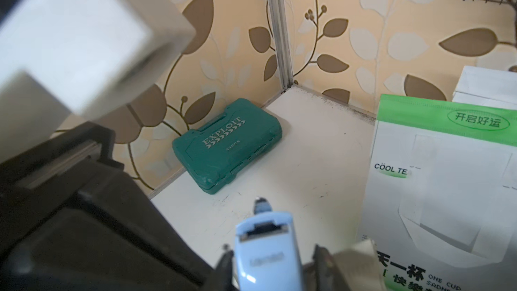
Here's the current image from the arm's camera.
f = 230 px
lens-to-stapler @ (271, 274) distance: 8.4 cm
